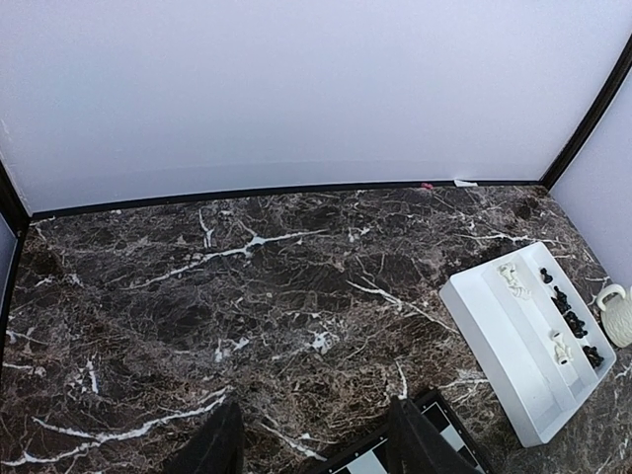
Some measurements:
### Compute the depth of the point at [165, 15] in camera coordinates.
About 301 mm.

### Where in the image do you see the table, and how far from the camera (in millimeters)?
[247, 296], 402 mm

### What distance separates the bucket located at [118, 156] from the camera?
I'd need a view that shows the bucket, and this one doesn't.

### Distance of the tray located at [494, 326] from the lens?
Approximately 429 mm.

